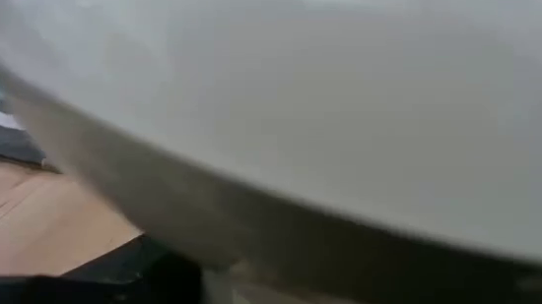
does pixel column 67, row 210 sit further than 0.1 m away from the lens
Answer: yes
Quick one: depth of pixel column 2, row 248 (meters)?
Answer: 0.206
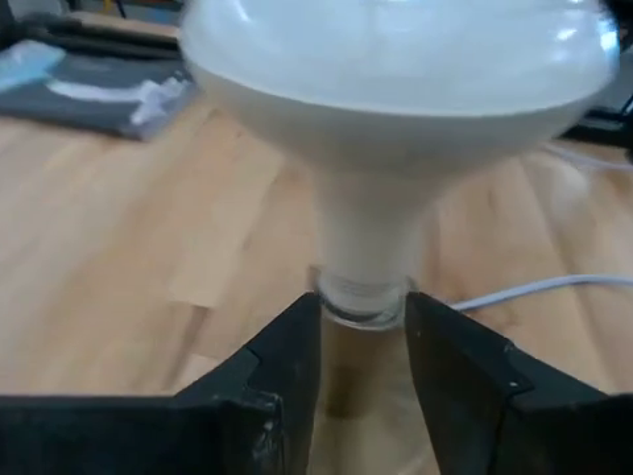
does pixel column 534, row 232 sit further than 0.2 m away from the lens
Answer: yes
Quick one: depth of pixel column 220, row 306 (meters)?
Answer: 0.243
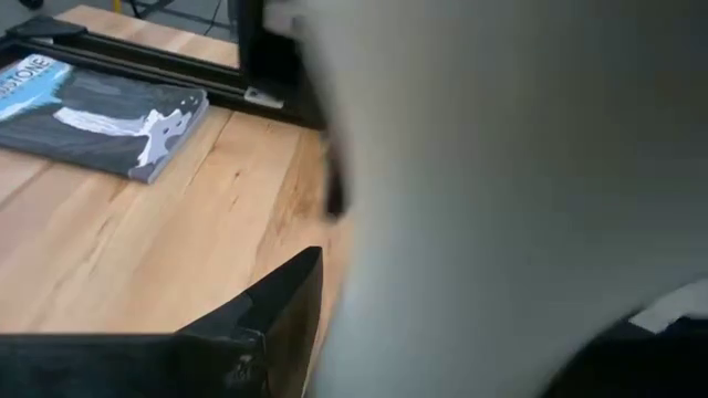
does pixel column 75, row 263 sit further than 0.1 m away from the lens
Answer: yes
Quick one: depth of pixel column 200, row 64 (meters)?
Answer: 0.471
